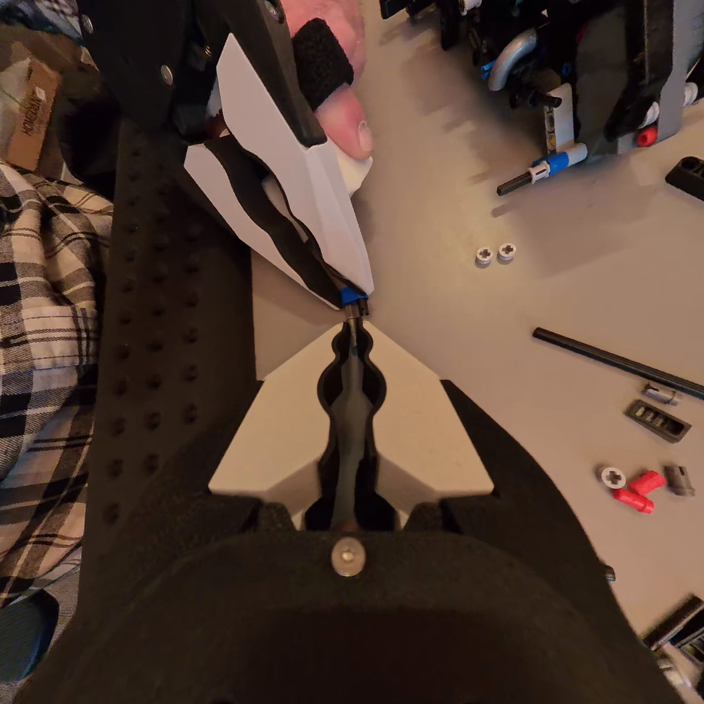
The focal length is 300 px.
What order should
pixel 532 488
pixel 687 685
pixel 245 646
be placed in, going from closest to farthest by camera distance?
pixel 245 646, pixel 532 488, pixel 687 685

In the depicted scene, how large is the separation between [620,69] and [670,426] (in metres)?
0.131

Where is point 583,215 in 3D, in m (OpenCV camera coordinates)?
(0.109, -0.064, 0.139)

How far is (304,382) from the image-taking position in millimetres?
93

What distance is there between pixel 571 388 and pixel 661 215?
86 mm

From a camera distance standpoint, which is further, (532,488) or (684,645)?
(684,645)

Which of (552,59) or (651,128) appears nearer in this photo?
(651,128)

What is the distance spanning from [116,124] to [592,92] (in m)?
0.579

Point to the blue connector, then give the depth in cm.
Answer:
(352, 295), 15.2 cm

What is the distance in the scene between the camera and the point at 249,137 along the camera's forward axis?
0.381 feet

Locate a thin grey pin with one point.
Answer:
(352, 319)

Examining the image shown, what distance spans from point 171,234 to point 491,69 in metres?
0.195

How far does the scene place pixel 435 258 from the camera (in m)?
0.155

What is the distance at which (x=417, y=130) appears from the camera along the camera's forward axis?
0.576 ft

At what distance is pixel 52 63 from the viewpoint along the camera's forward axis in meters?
1.780

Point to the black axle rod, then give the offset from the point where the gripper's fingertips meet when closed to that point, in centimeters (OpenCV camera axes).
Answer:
[617,362], offset (10.6, 1.9, -3.4)

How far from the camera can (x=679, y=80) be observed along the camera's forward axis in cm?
10.2

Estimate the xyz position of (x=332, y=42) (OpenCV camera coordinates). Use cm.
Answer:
(-0.7, -11.6, 11.1)

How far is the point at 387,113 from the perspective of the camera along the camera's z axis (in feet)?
0.607

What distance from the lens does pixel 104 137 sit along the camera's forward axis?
427 millimetres
